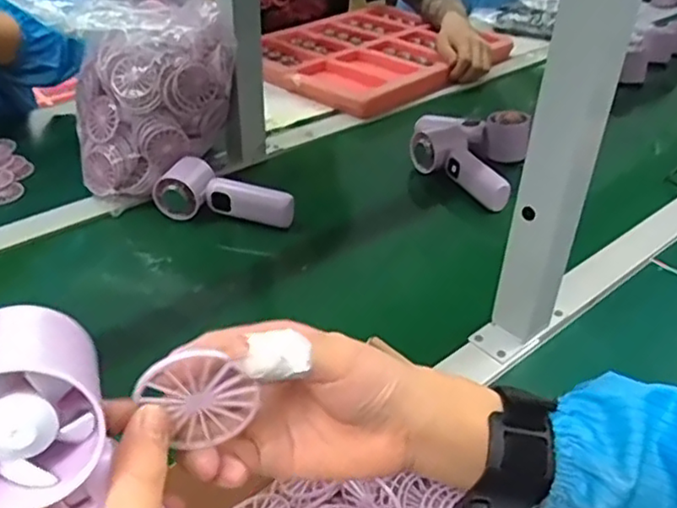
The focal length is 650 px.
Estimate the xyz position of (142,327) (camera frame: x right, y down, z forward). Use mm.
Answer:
(-296, 111, 981)

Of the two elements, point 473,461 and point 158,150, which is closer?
point 473,461

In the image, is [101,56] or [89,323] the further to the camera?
[89,323]

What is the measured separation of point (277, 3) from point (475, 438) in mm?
1078

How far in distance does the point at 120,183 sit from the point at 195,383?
53.3 centimetres

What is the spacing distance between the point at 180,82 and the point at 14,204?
255mm

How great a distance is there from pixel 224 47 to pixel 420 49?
52.4 cm

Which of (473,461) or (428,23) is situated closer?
(473,461)

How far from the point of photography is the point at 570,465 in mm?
303

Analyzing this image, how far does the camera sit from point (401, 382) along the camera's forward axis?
306 millimetres

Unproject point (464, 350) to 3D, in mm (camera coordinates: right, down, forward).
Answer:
(110, 84, 569)

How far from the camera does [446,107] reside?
43.97 inches

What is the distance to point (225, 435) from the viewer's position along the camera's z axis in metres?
0.279

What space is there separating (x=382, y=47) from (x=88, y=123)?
58.3 cm

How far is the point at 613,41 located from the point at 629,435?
25.2 centimetres

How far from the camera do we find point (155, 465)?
9.64 inches

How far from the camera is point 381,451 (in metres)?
0.314

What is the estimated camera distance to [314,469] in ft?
1.033

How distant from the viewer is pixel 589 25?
0.418m

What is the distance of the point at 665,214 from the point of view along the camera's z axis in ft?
2.535

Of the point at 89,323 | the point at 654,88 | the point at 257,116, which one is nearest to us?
the point at 257,116

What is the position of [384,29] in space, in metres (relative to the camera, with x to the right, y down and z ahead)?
(0.088, -0.429, 1.241)

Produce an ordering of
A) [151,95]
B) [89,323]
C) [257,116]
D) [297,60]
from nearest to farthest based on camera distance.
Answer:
[151,95] → [257,116] → [89,323] → [297,60]
